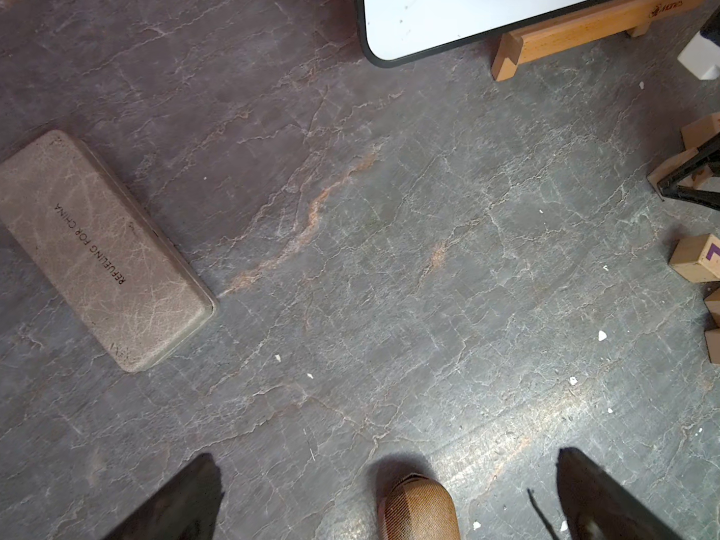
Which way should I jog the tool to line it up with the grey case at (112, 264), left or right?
Left.
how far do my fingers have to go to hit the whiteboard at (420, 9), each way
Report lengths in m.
Right 0.02 metres; up 0.13 metres; forward 0.22 metres.
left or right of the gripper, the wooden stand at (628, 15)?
Right.
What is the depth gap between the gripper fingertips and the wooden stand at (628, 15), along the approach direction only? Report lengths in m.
0.28 metres.
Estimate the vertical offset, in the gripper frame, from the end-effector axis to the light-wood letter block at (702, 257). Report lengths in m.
Down 0.04 metres.
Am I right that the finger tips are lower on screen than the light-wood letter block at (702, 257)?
Yes.
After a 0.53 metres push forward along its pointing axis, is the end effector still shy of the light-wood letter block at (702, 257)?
No.
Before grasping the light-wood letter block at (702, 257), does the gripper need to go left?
No.
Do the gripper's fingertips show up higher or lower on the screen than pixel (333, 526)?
Higher.
